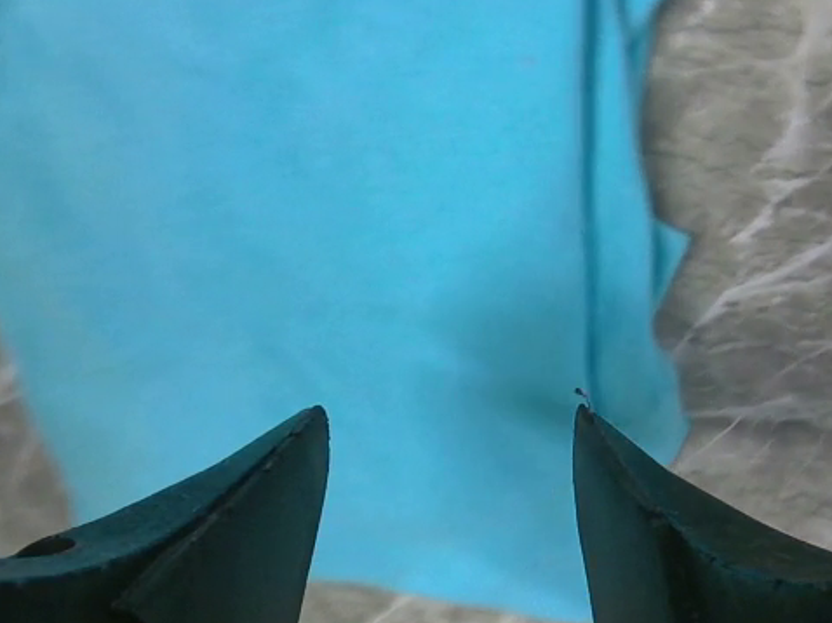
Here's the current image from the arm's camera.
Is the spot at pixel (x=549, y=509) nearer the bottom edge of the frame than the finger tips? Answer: Yes.
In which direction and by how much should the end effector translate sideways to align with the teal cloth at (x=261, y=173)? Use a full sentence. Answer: The left/right gap between the gripper fingers and the teal cloth measures 2.1 inches to the left.
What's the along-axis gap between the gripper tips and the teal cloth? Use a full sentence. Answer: The teal cloth lies ahead of the gripper tips, along the gripper axis, by 3.0 inches.
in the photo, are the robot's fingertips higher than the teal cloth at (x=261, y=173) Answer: No.
